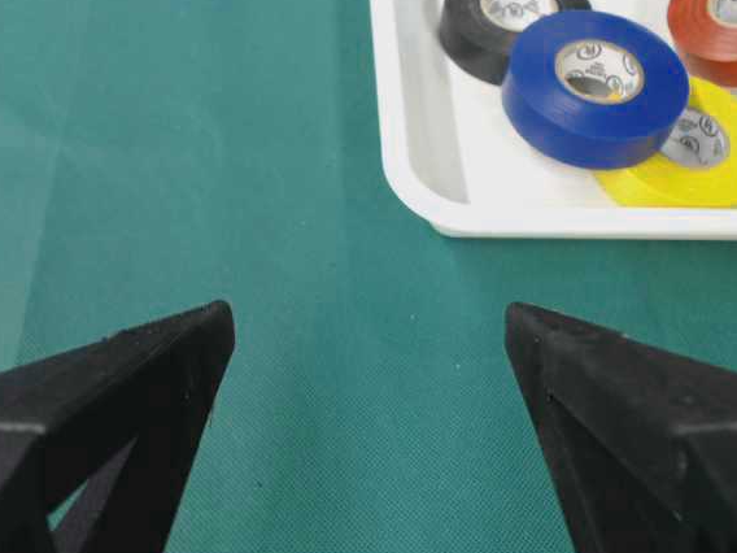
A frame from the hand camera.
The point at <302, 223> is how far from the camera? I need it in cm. approx. 34.2 centimeters
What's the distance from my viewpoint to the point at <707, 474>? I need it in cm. approx. 8.0 centimeters
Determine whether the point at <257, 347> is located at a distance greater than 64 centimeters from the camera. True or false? false
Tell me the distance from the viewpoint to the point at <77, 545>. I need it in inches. approx. 4.6 inches
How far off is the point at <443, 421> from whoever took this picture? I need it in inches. approx. 11.7 inches
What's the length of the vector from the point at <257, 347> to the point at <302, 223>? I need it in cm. approx. 6.0 centimeters
